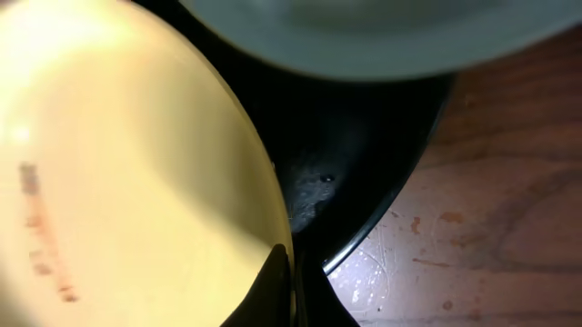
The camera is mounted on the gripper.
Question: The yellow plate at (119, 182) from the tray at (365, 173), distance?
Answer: Close to 4.2 inches.

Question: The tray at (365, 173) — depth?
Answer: That's 4.8 inches.

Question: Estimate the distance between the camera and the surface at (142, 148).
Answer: About 4.9 inches from the camera.

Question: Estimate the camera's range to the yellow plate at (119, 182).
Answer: The camera is 5.1 inches from the yellow plate at (119, 182).

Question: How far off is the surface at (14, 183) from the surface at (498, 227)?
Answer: Approximately 8.8 inches.

